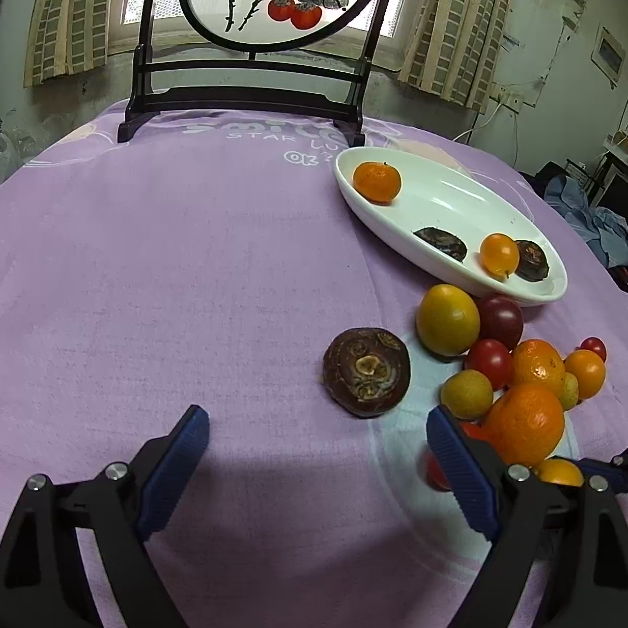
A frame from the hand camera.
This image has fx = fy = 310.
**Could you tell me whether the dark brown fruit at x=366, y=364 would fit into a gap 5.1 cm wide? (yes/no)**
Yes.

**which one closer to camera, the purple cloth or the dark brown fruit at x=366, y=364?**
The dark brown fruit.

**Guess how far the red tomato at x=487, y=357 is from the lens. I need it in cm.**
About 15.2 cm.

